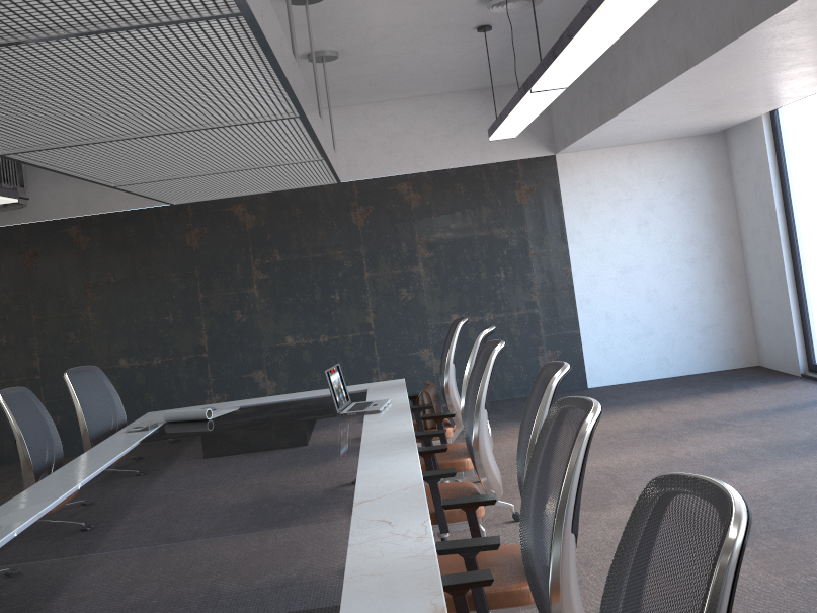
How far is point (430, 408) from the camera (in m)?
6.129
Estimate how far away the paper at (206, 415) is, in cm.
607.2
